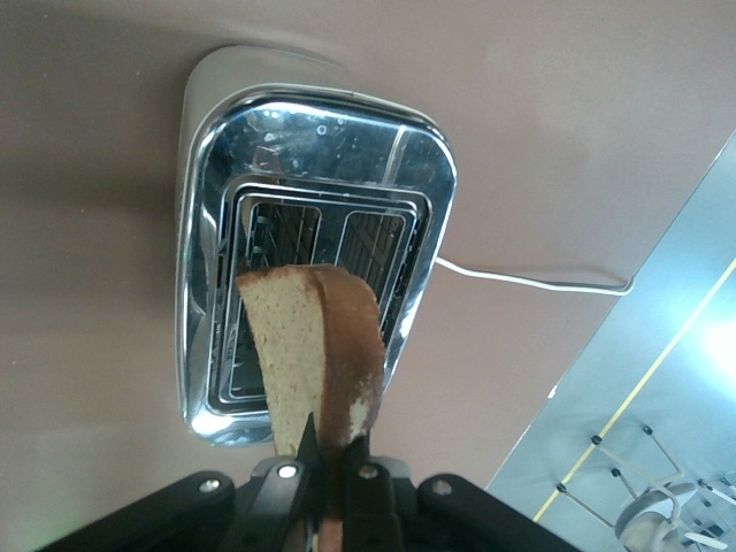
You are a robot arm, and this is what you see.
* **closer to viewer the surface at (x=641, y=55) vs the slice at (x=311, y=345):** the slice at (x=311, y=345)
